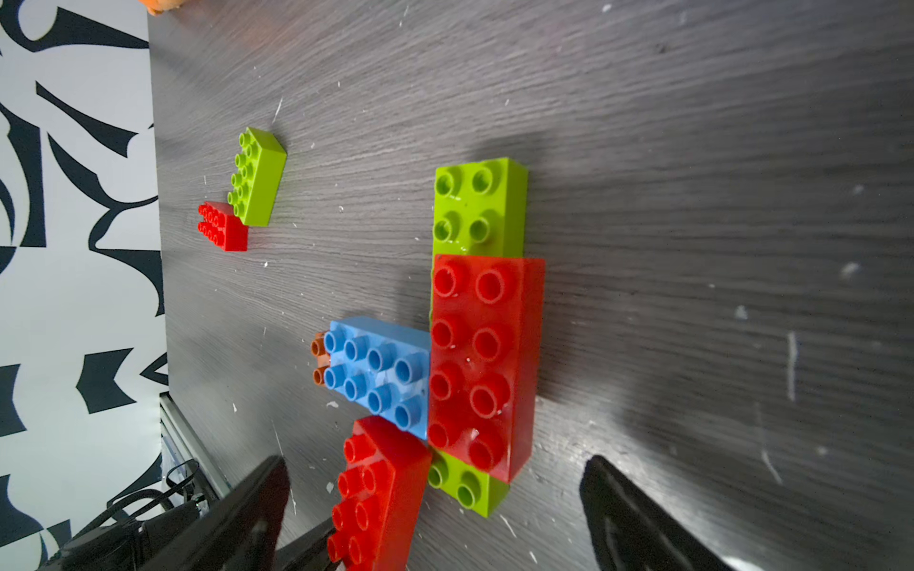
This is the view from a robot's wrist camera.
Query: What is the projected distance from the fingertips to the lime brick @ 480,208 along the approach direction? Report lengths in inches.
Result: around 1.9 inches
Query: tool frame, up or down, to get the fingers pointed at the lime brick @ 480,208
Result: up
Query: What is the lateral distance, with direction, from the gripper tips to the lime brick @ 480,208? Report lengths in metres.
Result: 0.013 metres to the right
